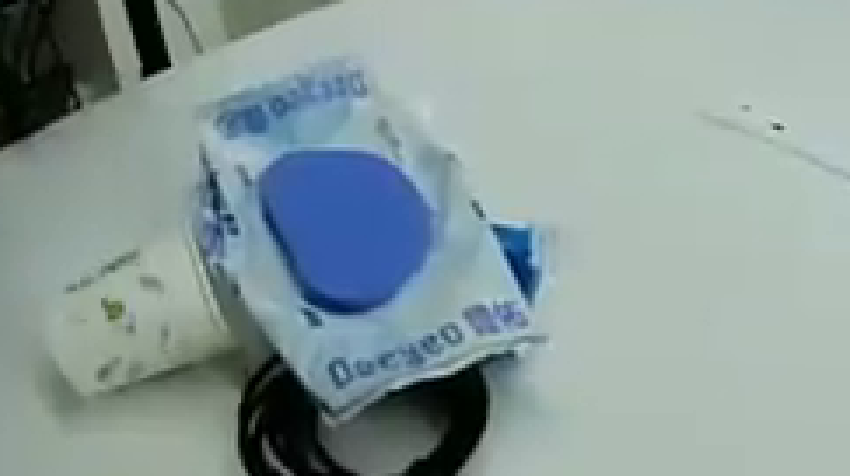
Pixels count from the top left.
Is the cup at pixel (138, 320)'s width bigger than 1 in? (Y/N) Y
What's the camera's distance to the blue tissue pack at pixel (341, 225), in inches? It's about 13.8 in away.
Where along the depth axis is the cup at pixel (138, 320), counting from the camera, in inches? Estimated at 12.5 in.
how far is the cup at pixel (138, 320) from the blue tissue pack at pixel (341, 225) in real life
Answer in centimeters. They're about 10.5 cm apart.
